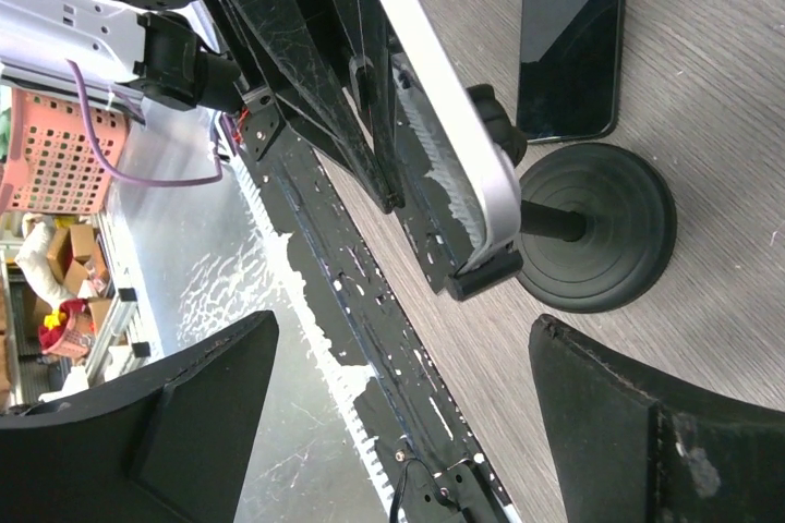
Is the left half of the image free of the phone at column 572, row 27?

yes

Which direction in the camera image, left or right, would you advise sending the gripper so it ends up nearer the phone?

right

